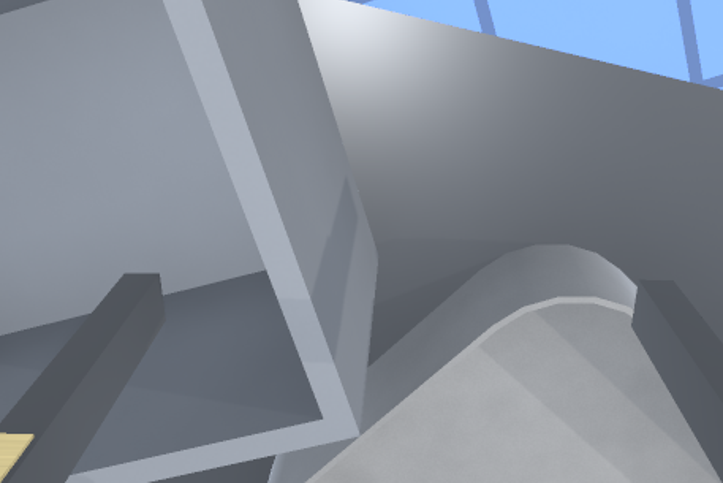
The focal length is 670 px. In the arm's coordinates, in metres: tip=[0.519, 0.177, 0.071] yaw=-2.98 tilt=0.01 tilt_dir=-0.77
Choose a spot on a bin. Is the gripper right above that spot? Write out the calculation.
Bin: at (127, 179)
Going straight down, the gripper lands at: (402, 192)
Error right in the picture ≈ -0.087 m
Error up in the picture ≈ 0.004 m
Picture right, in the arm's axes = (cos(yaw), sin(yaw)) = (cos(-2.98), sin(-2.98)) = (-0.987, -0.161)
Picture up, in the arm's axes = (-sin(yaw), cos(yaw)) = (0.161, -0.987)
Move = error right × picture right + error up × picture up = -0.087 × (-0.987, -0.161) + 0.004 × (0.161, -0.987) = (0.087, 0.010) m
Goal = tip + move = (0.519, 0.177) + (0.087, 0.010) = (0.606, 0.187) m
Length of the move = √(0.087² + 0.010²) = 0.088 m
Lined up (within 0.02 m)? 0.088 ≥ 0.02, so no
